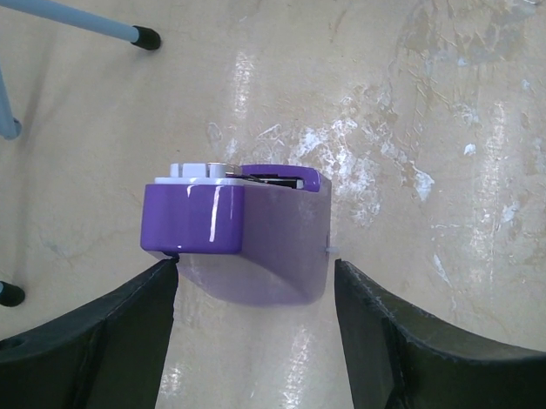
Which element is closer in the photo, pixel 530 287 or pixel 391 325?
pixel 391 325

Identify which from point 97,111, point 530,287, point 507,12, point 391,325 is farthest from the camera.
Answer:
point 97,111

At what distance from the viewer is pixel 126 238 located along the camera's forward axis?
34.8 cm

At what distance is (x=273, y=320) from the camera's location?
0.316 m

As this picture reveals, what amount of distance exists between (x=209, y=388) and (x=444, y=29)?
1.219 ft

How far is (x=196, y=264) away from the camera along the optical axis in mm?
160

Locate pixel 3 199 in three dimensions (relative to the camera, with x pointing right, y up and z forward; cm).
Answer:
(-27.2, 0.5, 37.5)

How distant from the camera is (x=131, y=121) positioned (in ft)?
1.191

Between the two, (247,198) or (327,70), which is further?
(327,70)

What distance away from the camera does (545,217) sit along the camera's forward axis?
0.291m

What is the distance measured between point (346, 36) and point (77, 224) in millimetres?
307

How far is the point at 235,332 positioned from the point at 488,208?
23.3cm

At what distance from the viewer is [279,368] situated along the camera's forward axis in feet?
1.016

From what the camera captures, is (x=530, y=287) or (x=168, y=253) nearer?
(x=168, y=253)

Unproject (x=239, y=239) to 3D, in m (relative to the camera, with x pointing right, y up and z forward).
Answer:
(-0.012, -0.012, 0.132)

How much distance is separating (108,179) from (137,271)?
93 mm

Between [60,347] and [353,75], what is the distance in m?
0.319

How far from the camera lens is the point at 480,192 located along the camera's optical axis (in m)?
0.302

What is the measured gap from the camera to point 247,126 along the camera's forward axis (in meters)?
0.343

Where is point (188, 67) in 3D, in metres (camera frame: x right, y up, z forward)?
(-0.081, 0.132, 0.361)

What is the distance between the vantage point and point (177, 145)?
0.352 metres

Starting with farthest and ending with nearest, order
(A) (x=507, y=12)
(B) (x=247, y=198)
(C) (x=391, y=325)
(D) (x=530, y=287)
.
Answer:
1. (A) (x=507, y=12)
2. (D) (x=530, y=287)
3. (B) (x=247, y=198)
4. (C) (x=391, y=325)

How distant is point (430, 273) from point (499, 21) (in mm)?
224
